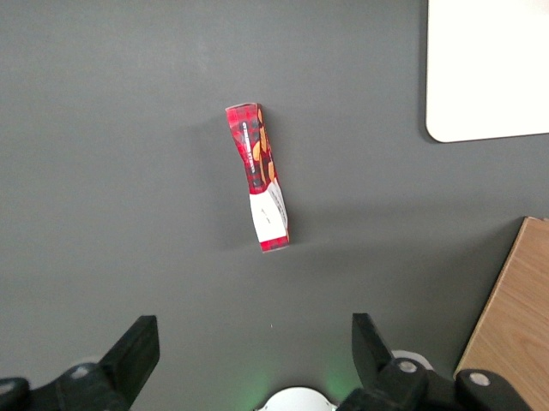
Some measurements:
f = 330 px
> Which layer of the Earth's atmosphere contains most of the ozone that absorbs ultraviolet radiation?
The stratosphere
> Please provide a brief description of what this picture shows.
A red and white packet lies on a plain grey surface, with part of a white rectangular object at the upper right, a wooden object at the right edge, and black mechanical parts along the bottom.
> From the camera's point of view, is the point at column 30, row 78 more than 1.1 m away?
no
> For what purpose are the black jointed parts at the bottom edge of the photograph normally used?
Gripping objects
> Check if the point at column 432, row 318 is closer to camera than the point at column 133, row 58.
no
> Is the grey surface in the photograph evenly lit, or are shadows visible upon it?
Shadows are visible
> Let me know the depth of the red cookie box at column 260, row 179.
About 0.49 m.
